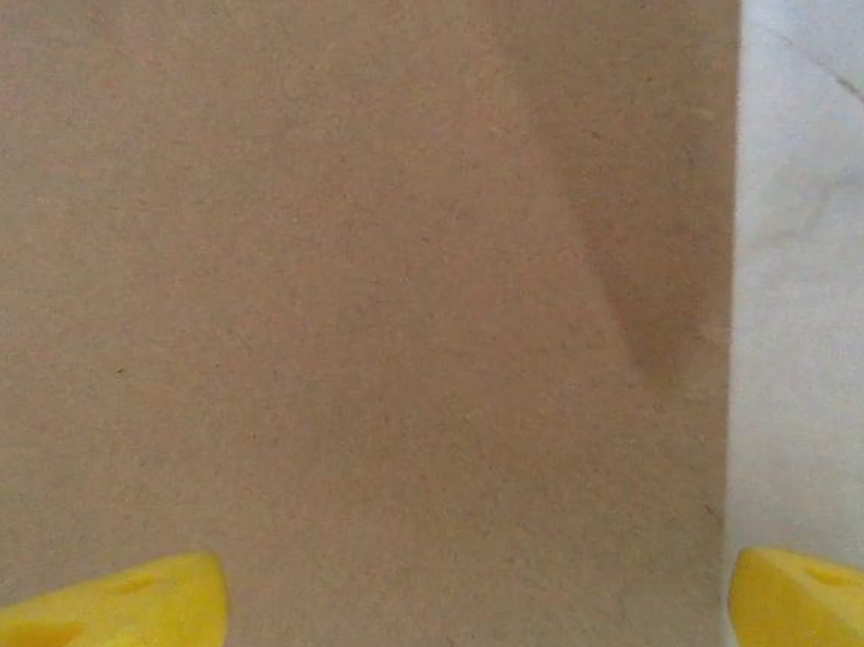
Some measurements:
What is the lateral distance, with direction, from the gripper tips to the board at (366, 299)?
Left by 2.2 centimetres
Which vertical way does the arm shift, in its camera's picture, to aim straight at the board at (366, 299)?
Up
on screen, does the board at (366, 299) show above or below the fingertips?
Above
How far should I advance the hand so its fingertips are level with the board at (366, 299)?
Around 4.5 centimetres
